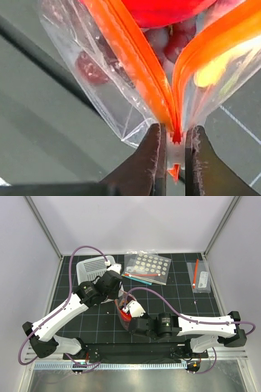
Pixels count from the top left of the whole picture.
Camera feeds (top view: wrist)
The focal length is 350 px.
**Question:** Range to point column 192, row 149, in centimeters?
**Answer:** 11.3 cm

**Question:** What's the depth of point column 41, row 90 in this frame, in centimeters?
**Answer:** 34.2 cm

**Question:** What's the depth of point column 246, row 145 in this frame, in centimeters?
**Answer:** 36.0 cm

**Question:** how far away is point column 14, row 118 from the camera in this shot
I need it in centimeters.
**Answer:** 34.5 cm

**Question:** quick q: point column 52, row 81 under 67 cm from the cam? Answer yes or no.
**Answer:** yes

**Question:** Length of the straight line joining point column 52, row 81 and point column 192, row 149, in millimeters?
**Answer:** 247 mm

